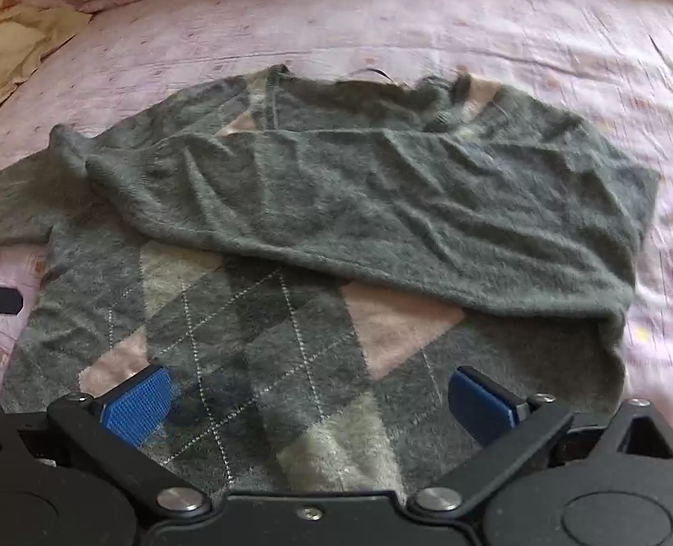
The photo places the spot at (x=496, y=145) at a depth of 0.274 metres.
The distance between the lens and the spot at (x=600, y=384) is 0.194 metres.
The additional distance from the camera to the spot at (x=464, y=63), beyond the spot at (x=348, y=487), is 0.150 metres.
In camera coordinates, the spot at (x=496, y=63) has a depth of 0.337 metres.
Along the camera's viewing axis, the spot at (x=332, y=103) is 0.332 metres out.
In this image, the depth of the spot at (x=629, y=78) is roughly 0.307 metres.
